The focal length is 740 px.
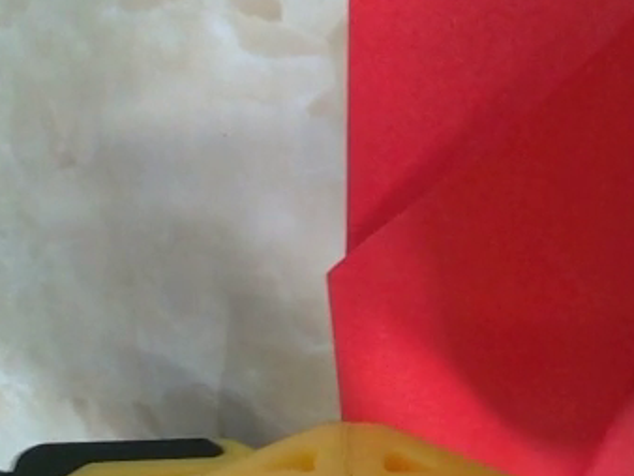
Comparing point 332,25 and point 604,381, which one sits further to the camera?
point 332,25

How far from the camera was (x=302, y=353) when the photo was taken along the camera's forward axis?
0.15 meters

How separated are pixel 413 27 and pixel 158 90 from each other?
0.07m

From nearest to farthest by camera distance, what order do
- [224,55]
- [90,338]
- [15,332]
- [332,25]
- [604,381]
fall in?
1. [604,381]
2. [332,25]
3. [224,55]
4. [90,338]
5. [15,332]

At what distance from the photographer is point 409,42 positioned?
10.7cm

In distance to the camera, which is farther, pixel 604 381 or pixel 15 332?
pixel 15 332

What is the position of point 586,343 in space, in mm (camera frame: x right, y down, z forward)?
(36, 14, 98)

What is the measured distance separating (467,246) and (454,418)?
1.16 inches

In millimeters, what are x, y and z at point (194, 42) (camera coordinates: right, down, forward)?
(-24, -39, 145)

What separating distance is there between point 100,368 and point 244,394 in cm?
6.2

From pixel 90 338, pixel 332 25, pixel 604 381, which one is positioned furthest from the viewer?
pixel 90 338

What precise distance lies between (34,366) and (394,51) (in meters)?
0.18

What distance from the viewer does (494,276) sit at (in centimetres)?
10.5

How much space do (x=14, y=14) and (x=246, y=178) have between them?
3.70 inches

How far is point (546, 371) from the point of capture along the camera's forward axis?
104mm

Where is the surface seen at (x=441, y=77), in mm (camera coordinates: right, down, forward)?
(18, -23, 104)

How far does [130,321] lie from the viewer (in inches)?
7.47

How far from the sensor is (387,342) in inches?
4.72

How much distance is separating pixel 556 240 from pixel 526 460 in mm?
35

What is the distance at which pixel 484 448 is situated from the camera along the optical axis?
11.5cm

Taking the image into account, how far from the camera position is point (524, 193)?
9.8 cm

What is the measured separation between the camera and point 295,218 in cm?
13.8

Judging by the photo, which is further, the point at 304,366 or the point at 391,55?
the point at 304,366
